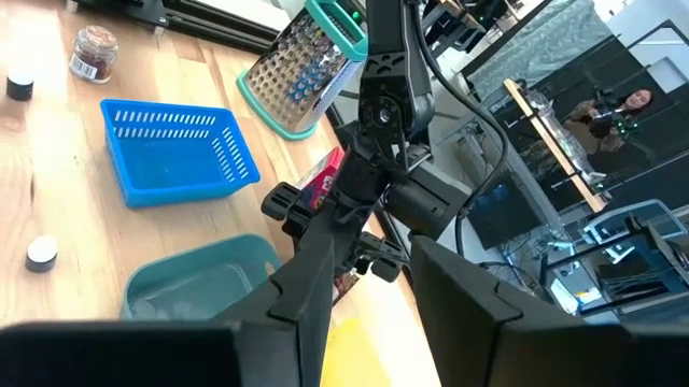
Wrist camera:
> Relative to my gripper, is the small jar on the left or the right?
A: right B: left
B
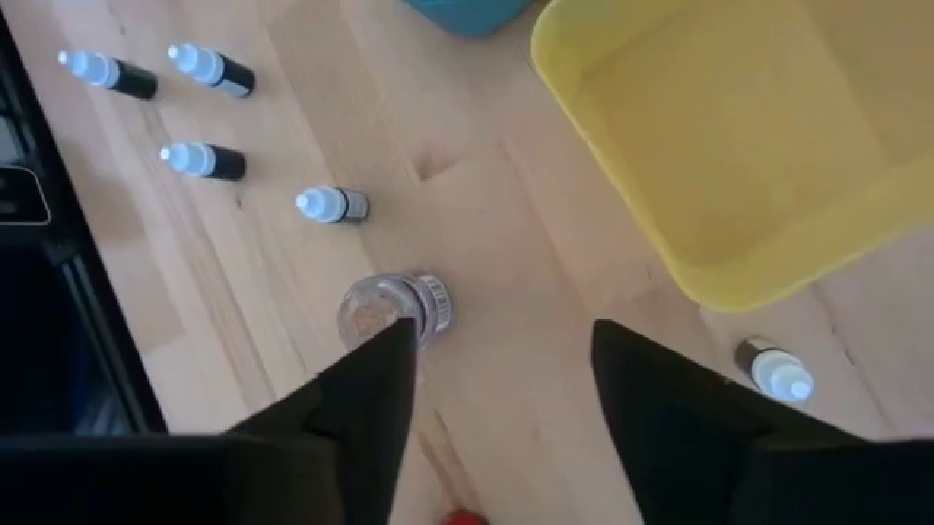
> Relative to my gripper, is the yellow tray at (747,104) on the left or the right?
A: right B: left
A
